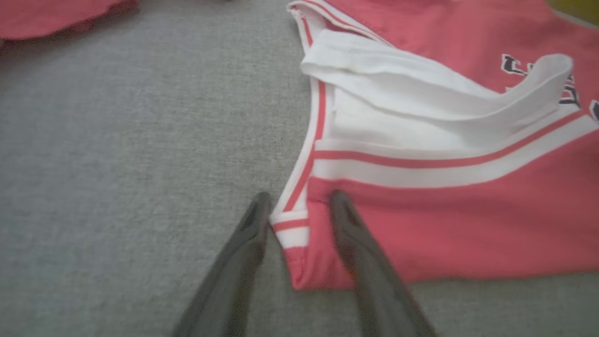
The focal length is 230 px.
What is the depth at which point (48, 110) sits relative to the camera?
9.2 cm

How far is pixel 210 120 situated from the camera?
10.0 cm

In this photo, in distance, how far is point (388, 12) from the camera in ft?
0.53

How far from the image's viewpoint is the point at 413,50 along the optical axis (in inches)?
5.85

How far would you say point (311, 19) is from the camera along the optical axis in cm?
14.7

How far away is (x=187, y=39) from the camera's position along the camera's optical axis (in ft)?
0.39

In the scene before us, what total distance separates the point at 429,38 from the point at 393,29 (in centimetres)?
2.6

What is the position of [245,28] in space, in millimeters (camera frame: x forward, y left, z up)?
(129, 31, 86)

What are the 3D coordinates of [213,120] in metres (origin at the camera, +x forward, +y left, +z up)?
(0.100, 0.038, 0.026)

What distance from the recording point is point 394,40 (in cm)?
15.0

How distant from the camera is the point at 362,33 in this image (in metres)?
0.14

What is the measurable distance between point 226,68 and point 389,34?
113 mm

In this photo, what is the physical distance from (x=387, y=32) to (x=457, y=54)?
5.0 cm

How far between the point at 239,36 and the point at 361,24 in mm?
81

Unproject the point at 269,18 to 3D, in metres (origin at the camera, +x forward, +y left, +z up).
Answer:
(0.137, 0.018, 0.098)

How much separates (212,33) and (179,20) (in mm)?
21

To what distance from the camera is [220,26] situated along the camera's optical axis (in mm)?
126
